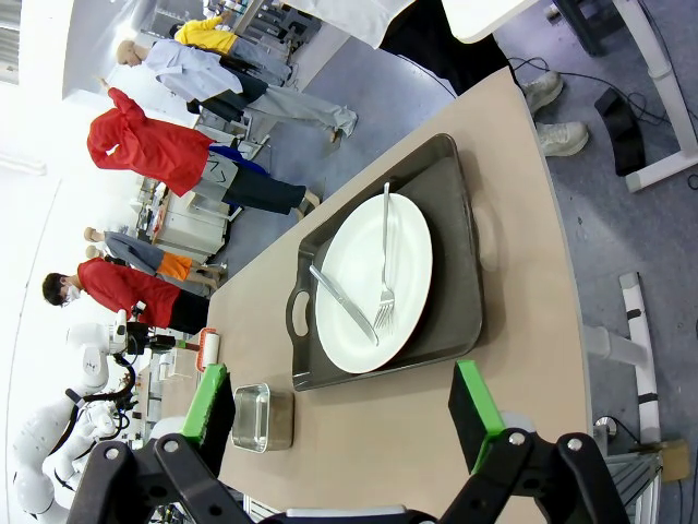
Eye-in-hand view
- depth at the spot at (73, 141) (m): 4.000
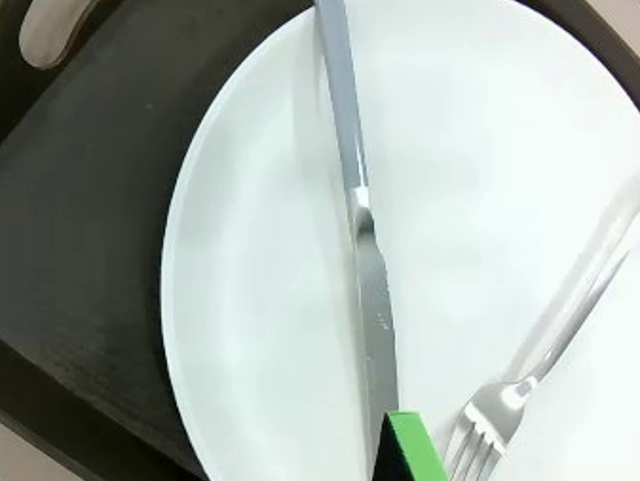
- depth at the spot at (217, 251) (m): 0.230
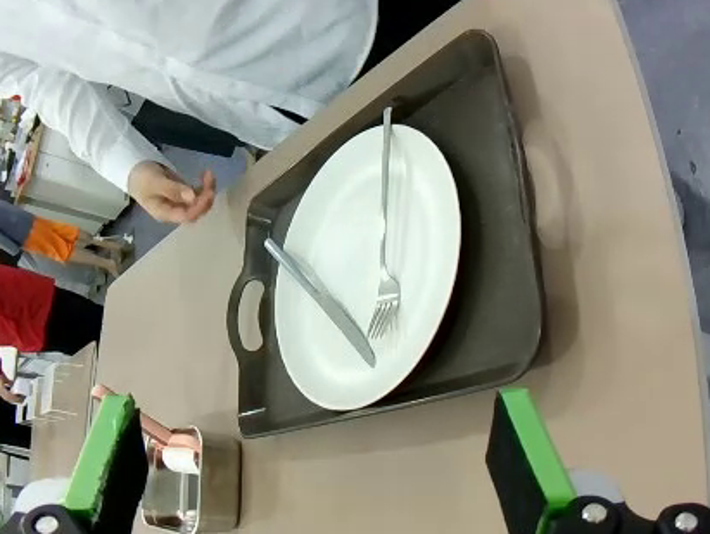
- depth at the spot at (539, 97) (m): 0.451
